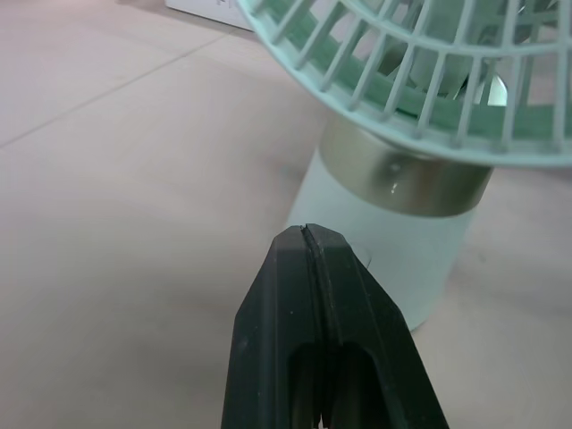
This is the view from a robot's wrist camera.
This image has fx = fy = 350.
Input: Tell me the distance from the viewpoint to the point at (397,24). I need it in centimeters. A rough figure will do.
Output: about 7 cm
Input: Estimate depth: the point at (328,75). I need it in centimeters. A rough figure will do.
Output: about 8 cm
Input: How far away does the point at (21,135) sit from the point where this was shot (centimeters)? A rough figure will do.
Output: about 22 cm
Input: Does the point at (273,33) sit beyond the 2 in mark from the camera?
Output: yep
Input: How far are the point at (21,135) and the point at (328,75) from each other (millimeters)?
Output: about 229 mm
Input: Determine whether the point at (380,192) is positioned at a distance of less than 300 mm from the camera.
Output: yep
